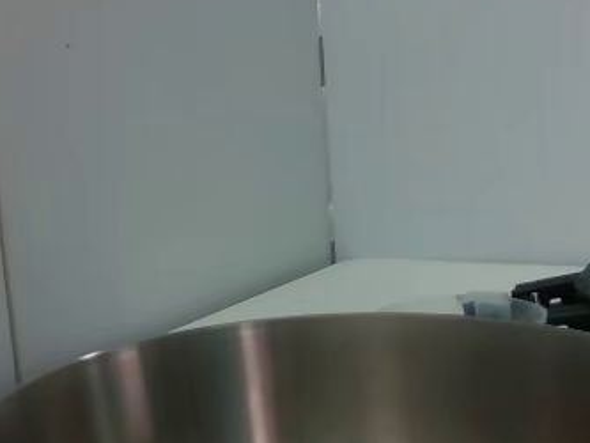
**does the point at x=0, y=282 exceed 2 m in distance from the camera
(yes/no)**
No

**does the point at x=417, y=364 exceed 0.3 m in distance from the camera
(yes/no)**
Yes

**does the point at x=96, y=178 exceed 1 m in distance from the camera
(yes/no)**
No

